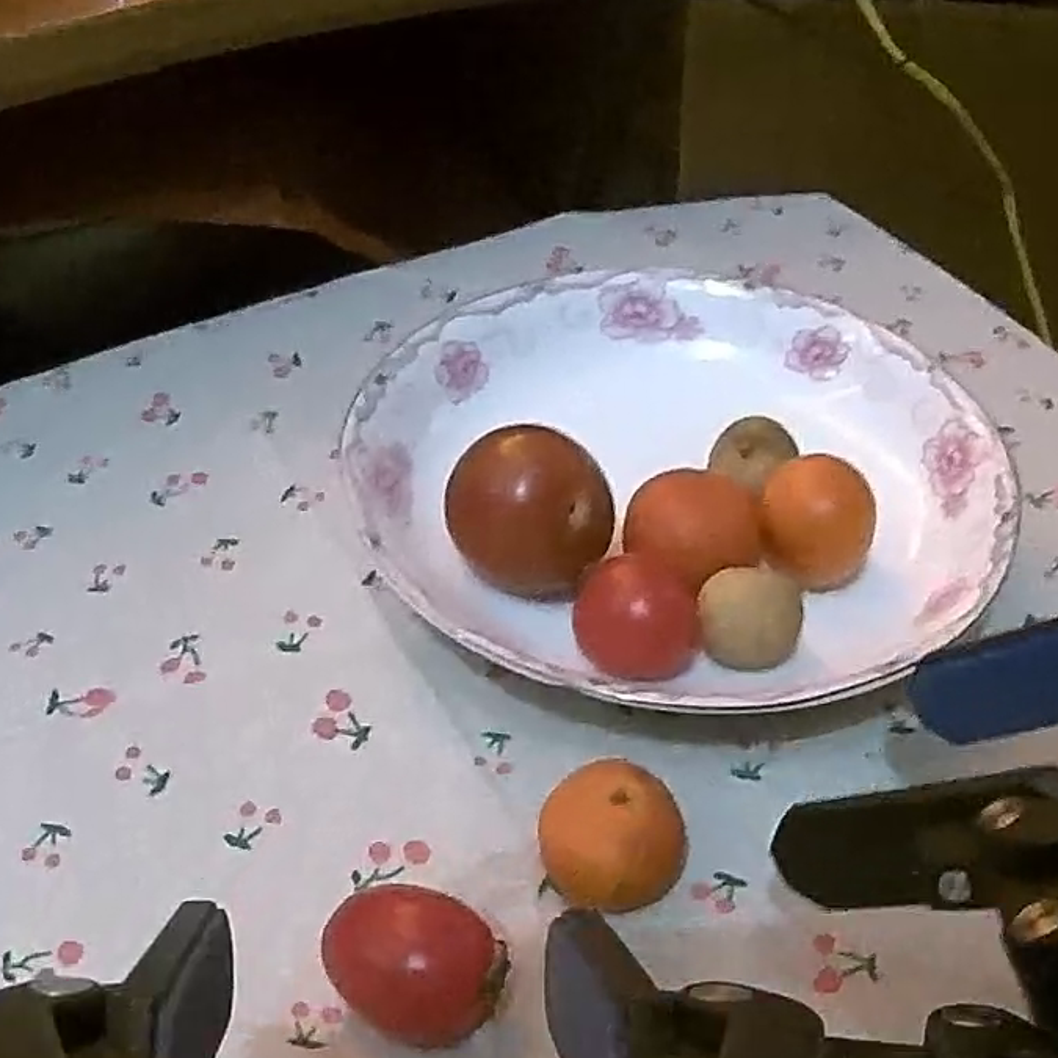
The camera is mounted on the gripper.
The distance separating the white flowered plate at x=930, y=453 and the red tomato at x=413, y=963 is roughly 209 mm.
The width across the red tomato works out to 36 mm.
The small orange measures 31 mm across.
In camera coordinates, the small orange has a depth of 228 mm.
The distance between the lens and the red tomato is 209 mm.
